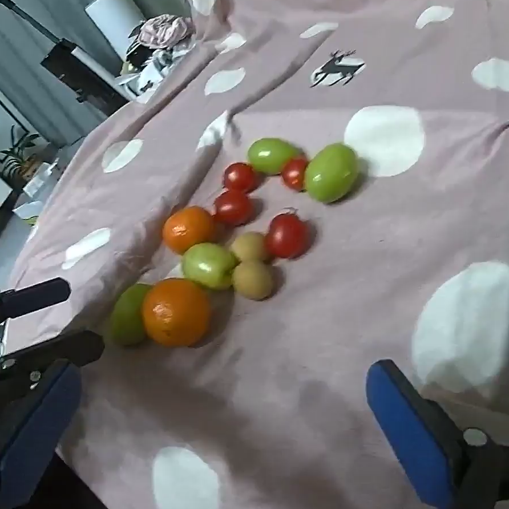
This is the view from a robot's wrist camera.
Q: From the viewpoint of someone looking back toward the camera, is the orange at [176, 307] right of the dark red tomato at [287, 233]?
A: yes
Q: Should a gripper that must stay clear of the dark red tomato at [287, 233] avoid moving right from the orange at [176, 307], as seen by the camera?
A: yes
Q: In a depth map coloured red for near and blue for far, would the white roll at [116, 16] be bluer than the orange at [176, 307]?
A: yes
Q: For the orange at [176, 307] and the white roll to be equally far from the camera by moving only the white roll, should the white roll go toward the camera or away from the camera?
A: toward the camera
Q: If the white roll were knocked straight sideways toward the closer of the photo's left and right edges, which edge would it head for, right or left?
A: left
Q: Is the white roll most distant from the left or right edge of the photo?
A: right
